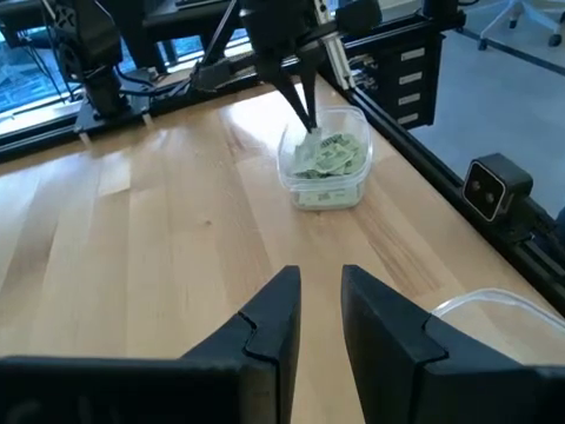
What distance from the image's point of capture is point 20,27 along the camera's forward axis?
1.001 metres

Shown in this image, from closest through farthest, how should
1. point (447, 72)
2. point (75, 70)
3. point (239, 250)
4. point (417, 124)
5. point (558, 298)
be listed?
point (558, 298) → point (239, 250) → point (75, 70) → point (417, 124) → point (447, 72)

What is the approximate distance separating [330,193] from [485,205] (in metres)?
0.143

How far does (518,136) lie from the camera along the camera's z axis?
1834 millimetres

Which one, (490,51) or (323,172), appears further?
(490,51)

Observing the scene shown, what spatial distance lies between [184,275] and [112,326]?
79mm

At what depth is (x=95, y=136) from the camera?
63.5 centimetres

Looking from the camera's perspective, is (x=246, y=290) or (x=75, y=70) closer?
(x=246, y=290)

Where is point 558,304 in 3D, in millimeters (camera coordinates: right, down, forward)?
(209, 70, 291)

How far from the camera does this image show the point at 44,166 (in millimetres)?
590

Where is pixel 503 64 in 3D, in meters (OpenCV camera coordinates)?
(1.386, -0.929, 2.419)

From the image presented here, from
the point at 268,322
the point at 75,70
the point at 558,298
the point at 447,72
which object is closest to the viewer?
the point at 268,322

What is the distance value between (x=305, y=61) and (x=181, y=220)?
21.9cm

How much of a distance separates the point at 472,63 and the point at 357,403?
275.8 cm

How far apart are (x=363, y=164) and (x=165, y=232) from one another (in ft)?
0.752

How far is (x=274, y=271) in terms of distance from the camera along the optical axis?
35.8 centimetres

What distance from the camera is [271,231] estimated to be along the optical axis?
400 millimetres

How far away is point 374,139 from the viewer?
0.505 meters

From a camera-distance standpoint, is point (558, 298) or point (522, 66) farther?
point (522, 66)

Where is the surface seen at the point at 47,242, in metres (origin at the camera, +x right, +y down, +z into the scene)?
(-0.284, 0.036, 0.449)

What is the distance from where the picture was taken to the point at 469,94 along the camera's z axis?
220.4 centimetres

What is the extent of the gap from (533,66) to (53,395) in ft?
9.497

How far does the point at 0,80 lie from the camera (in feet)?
8.978
